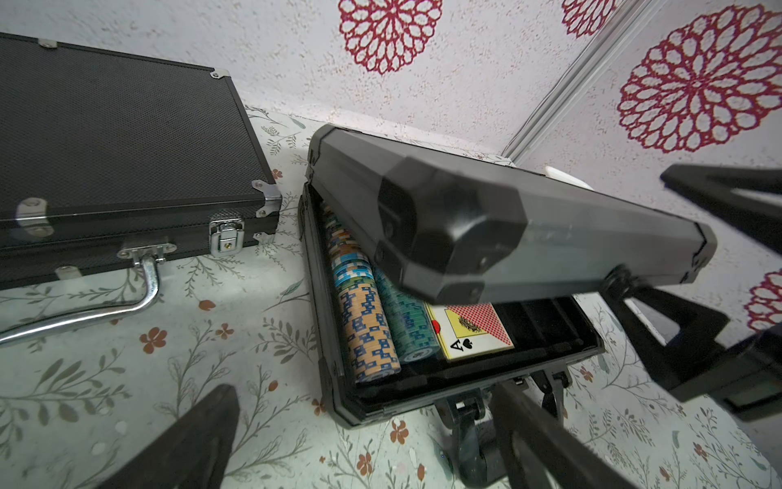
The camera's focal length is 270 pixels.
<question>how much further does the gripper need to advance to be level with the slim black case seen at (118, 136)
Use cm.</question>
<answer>Around 16.2 cm.</answer>
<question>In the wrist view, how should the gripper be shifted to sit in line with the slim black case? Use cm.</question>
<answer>19.7 cm to the left; 6.1 cm up.</answer>
